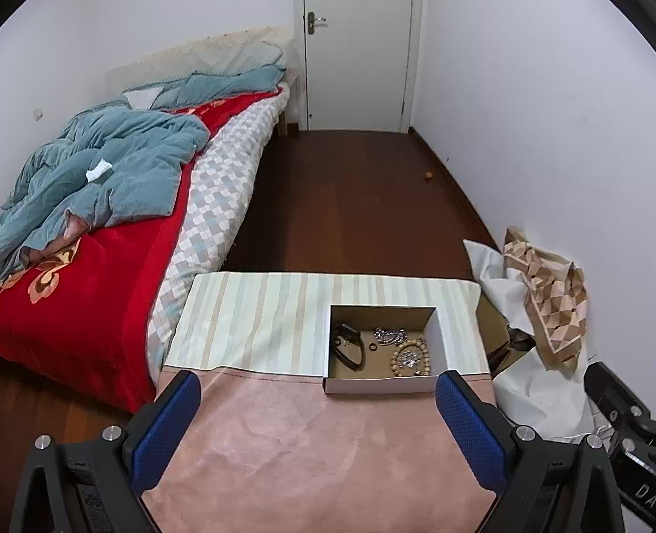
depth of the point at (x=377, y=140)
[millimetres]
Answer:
Looks like 2115 mm.
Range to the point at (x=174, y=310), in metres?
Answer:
It's 0.481 m away.
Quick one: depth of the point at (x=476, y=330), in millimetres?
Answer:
Depth: 488 mm.
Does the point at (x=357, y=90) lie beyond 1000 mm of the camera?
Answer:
Yep.
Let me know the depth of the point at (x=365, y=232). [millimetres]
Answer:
About 1349 mm from the camera.
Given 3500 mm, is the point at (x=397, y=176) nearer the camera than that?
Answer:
Yep.
